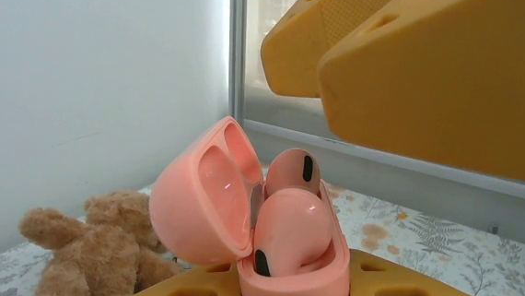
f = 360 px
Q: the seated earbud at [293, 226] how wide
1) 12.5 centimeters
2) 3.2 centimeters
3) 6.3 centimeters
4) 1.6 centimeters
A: 4)
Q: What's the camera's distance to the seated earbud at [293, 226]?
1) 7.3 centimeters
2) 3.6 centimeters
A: 1)
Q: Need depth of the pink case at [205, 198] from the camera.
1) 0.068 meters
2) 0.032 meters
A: 1)
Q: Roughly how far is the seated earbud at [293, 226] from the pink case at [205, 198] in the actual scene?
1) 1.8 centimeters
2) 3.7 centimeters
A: 1)
